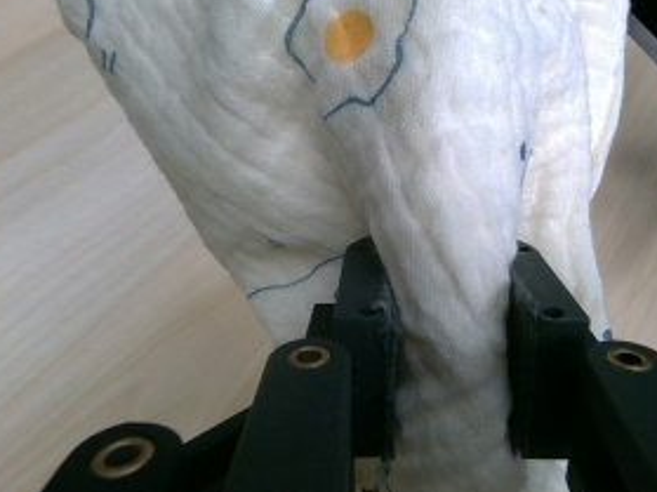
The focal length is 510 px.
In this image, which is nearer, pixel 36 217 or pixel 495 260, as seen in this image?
pixel 495 260

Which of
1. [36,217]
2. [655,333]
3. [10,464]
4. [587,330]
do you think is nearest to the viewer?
[587,330]

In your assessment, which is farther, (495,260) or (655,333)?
(655,333)

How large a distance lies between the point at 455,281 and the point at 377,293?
1.3 centimetres

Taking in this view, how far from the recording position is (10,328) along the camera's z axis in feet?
0.730

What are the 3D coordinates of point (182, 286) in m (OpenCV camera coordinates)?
(-0.066, 0.018, 0.245)

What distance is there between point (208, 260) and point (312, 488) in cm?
20.9

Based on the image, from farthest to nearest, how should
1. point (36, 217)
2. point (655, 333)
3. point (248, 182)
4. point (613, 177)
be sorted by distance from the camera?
point (613, 177) > point (655, 333) > point (36, 217) > point (248, 182)

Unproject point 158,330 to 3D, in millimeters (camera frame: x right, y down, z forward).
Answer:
(-74, 38, 237)

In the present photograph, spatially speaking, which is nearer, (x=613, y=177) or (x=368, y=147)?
(x=368, y=147)

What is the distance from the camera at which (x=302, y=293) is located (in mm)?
110

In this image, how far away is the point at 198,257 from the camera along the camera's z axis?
0.819 feet

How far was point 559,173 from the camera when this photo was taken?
100 millimetres

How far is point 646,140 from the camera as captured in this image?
36.2 cm

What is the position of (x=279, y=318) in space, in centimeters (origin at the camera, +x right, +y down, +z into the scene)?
(-1.0, 1.6, 11.5)

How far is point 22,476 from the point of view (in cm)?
21.1

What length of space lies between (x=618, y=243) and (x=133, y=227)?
29.7 cm

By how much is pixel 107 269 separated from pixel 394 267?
0.186 metres

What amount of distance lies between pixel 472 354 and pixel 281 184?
45 millimetres

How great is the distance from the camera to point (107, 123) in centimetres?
25.5

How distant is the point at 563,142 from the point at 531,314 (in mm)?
43

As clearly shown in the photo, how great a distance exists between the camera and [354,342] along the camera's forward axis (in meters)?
0.076

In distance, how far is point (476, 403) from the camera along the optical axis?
3.24 inches
